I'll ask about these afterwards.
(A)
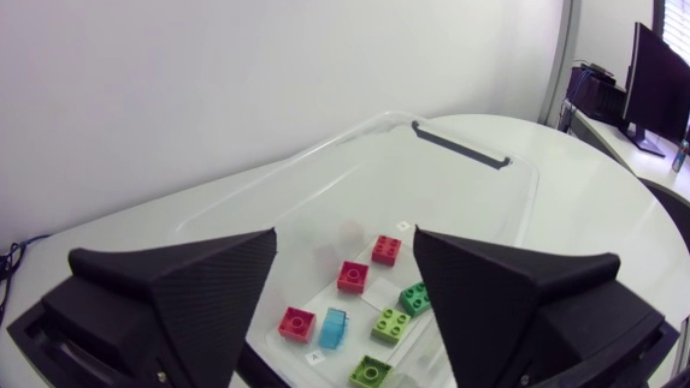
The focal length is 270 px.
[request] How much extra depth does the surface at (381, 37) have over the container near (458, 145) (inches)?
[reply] 9
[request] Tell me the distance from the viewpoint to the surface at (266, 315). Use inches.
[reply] 10
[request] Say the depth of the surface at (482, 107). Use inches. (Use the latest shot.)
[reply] 34
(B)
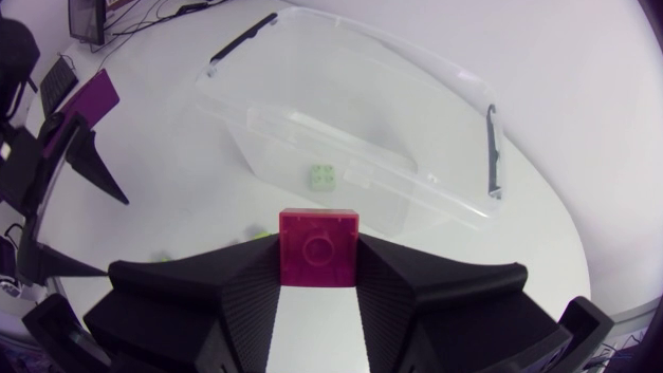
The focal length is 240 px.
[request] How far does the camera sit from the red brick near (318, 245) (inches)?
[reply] 4
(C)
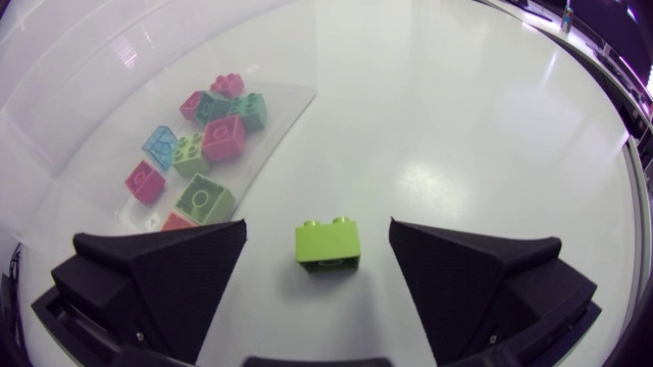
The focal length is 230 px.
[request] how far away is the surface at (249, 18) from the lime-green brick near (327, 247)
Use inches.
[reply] 5
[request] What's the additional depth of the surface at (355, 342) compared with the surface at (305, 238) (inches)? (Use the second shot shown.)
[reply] 6
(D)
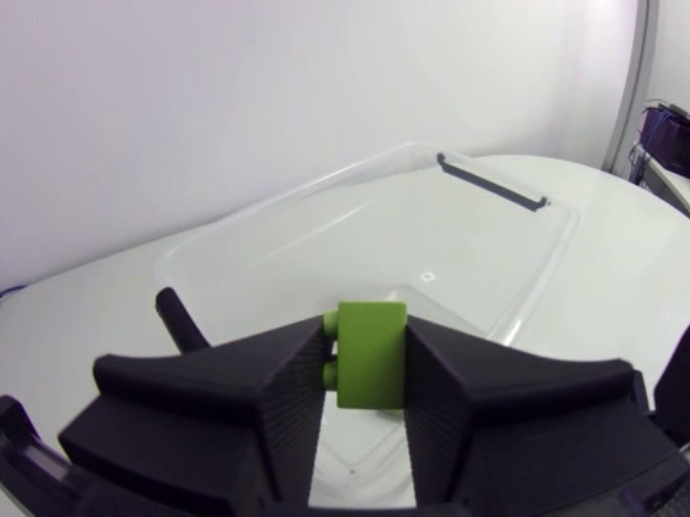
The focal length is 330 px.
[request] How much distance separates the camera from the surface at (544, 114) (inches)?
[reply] 30
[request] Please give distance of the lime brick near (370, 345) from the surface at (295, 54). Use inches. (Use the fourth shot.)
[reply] 19
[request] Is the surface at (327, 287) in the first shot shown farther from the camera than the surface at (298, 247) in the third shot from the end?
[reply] yes
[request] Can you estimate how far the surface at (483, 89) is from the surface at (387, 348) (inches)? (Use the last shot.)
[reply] 28
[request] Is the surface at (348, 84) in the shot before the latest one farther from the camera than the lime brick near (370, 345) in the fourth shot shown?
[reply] yes
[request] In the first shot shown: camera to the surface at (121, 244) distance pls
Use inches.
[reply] 13
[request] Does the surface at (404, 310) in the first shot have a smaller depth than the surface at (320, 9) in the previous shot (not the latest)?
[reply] yes
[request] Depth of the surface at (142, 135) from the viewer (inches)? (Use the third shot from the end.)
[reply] 13
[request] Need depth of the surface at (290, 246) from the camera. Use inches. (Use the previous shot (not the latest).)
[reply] 6
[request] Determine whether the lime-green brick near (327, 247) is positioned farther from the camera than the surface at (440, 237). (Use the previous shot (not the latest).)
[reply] yes
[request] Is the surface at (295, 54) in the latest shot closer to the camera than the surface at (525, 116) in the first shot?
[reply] yes
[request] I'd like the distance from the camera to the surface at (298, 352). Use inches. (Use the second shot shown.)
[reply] 9
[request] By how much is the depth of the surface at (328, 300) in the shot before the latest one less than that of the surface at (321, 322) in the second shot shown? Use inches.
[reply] 6
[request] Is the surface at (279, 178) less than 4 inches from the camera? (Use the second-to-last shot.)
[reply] no
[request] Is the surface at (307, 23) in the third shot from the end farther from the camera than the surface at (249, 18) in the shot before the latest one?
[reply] yes
